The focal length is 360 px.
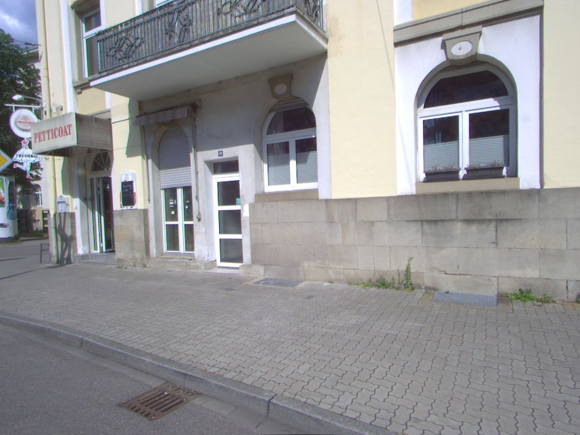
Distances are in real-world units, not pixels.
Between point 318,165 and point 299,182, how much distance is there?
2.14 ft

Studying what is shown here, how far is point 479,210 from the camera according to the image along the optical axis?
5.33m

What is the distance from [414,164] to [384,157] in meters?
0.53

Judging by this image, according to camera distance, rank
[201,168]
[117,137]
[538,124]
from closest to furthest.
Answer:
[538,124] → [201,168] → [117,137]

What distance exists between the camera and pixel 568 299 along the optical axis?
15.7 feet

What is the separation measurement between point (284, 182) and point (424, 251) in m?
3.29

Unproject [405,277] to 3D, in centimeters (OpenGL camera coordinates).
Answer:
(194, -96, -591)

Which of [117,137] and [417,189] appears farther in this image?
[117,137]

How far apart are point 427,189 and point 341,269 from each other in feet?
6.64

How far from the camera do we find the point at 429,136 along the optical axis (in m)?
6.37

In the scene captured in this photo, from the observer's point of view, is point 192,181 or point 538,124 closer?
point 538,124

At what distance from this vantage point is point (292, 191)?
24.4ft

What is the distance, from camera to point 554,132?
490 cm

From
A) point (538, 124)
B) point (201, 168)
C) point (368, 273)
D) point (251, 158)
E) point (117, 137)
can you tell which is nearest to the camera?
point (538, 124)

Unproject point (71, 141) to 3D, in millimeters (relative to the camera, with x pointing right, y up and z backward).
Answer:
(-5485, 1827, -9123)

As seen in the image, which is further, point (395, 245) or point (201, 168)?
point (201, 168)

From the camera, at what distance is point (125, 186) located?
957 centimetres

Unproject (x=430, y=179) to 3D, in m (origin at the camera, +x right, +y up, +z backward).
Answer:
(2.33, 0.61, -5.86)

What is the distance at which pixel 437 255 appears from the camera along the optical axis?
565 centimetres

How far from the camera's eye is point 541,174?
5074mm

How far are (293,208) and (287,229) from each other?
42 cm

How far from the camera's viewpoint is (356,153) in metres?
6.37

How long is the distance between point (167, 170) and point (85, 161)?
3554 millimetres
